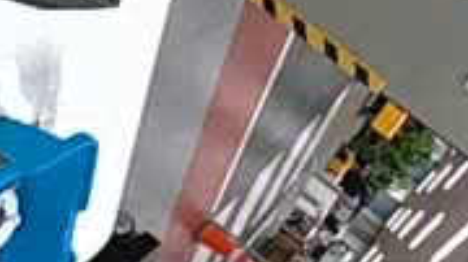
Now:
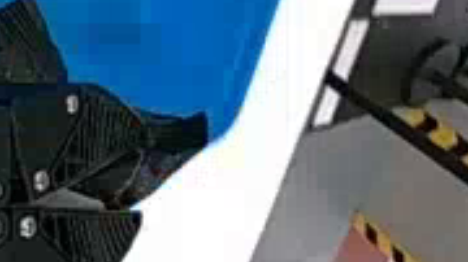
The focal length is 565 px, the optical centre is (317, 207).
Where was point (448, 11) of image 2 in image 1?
out of view
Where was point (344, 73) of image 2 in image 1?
out of view
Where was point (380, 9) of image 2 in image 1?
out of view
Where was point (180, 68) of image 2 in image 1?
out of view
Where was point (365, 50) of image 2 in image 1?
out of view
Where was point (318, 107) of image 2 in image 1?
out of view
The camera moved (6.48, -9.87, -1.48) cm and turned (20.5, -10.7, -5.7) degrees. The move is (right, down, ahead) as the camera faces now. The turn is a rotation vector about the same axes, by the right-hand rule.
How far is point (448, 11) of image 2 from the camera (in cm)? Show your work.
Same point in image 1: out of view, so can't triangulate
Depth ≈ 230.0 cm
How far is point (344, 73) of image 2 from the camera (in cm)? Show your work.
Same point in image 1: out of view, so can't triangulate
Depth ≈ 203.3 cm
